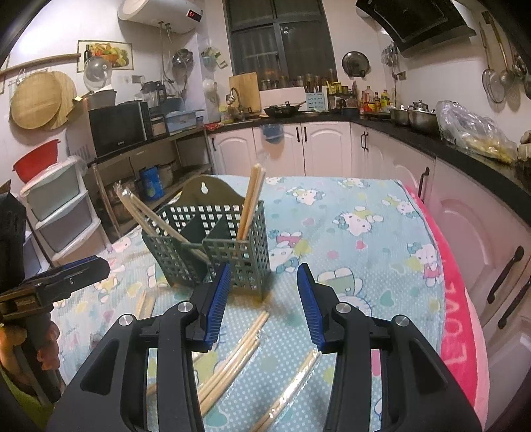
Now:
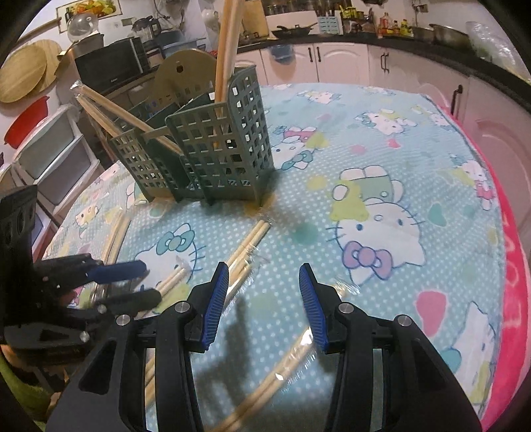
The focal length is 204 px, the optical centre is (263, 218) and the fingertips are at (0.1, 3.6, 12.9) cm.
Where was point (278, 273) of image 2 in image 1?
[277, 344]
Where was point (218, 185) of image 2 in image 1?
[233, 285]
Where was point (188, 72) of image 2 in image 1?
[211, 194]
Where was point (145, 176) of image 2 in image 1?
[171, 268]
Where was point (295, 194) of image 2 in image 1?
[286, 292]
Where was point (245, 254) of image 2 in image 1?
[255, 333]
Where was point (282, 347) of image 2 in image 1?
[282, 386]
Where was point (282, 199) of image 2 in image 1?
[277, 296]
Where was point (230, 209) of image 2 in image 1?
[241, 302]
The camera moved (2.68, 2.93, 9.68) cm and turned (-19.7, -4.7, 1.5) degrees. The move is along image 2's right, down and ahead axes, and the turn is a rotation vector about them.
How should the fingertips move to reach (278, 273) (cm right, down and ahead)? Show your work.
Match in image 1: (277, 344)
Lens distortion: too large to triangulate
Depth ≈ 14.7 cm
Right of the camera = (x - centre x) * depth / focal length = (278 - 263) * 14.7 / 204 = 1.1 cm
Down from the camera = (y - centre y) * depth / focal length = (273 - 218) * 14.7 / 204 = 4.0 cm
From the fingertips = (right, down, depth) - fingertips = (1.1, 4.0, 14.7) - (0.1, 3.6, 12.9) = (1.0, 0.4, 1.8) cm
Would closing now pinch that exact spot? no
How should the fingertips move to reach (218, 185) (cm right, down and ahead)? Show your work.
Match in image 1: (233, 285)
Lens distortion: small
Without the rotation = (233, 285) rotated by (19.7, 4.7, -1.5) degrees = (252, 213)
Parallax in x = 252 - 218 = 34 px
Pixels from centre = 252 - 263 = -11 px
Depth = (focal length * move right - pixels from centre * move ahead) / parallax = (204 * 2.68 - (-11) * 9.68) / 34 = (546.72 - (-106.48)) / 34 = 653.2 / 34 = 19.2 cm
Right of the camera ≈ -4.4 cm
Down from the camera ≈ -3.2 cm
From the fingertips = (right, down, depth) - fingertips = (-4.4, -3.2, 19.2) - (0.1, 3.6, 12.9) = (-4.5, -6.8, 6.3) cm
Would closing now pinch that exact spot? no
